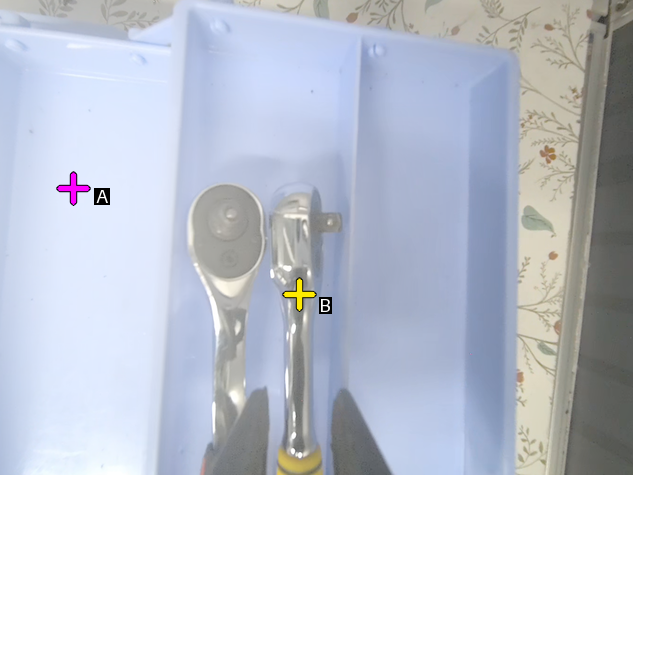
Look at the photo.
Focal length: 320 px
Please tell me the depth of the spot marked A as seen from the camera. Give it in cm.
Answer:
about 13.7 cm
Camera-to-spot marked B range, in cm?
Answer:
about 10.4 cm
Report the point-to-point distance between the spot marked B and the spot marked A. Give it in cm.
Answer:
about 11.6 cm
